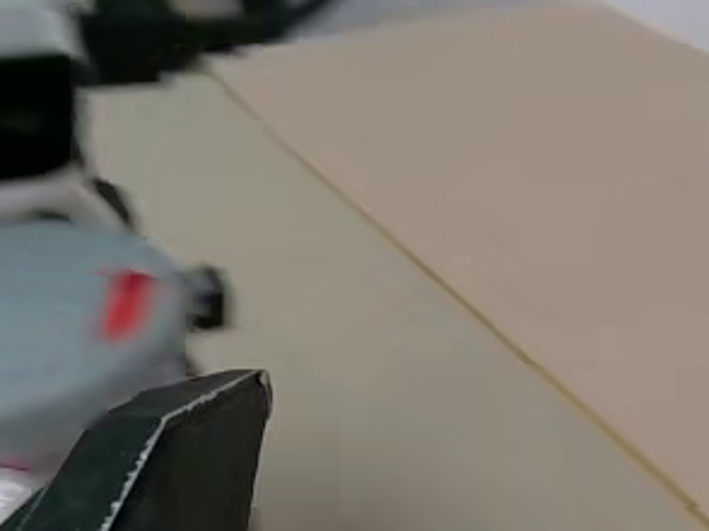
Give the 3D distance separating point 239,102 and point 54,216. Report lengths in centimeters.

Approx. 51.9cm.

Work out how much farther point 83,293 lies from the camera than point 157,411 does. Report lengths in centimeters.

Approx. 6.8cm.

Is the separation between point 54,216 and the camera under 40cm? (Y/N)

Y.

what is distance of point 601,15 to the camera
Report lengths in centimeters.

Approx. 89.4cm.

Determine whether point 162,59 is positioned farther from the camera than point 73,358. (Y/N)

Y.

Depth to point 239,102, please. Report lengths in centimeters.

Approx. 69.5cm.

